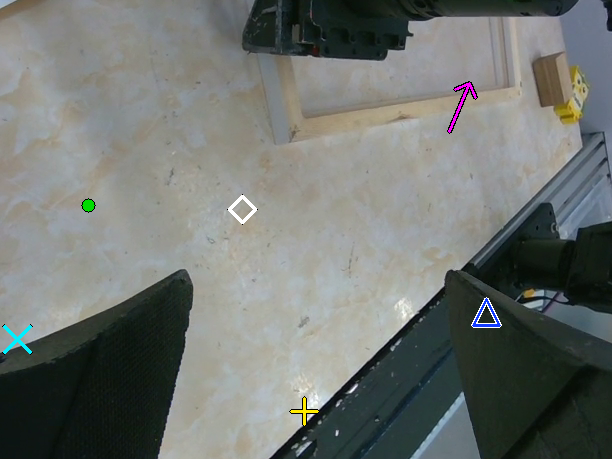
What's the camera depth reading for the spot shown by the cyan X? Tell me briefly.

Approximately 24.2 centimeters.

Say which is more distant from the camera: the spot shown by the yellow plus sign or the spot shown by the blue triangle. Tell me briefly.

I'd go with the spot shown by the yellow plus sign.

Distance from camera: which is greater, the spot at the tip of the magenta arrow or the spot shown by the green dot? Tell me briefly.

The spot at the tip of the magenta arrow lies farther out.

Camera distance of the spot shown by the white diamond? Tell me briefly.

31.8 centimeters or so.

